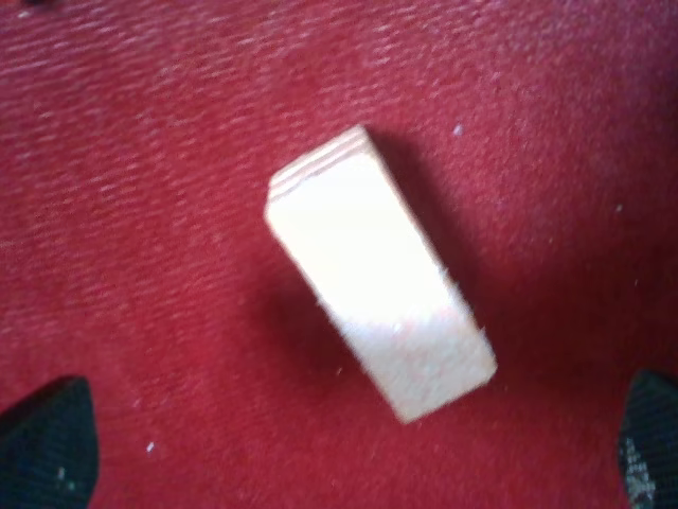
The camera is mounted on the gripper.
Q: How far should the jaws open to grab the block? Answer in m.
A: Roughly 0.028 meters
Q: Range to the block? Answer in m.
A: Roughly 0.143 meters
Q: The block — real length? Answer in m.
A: Roughly 0.070 meters
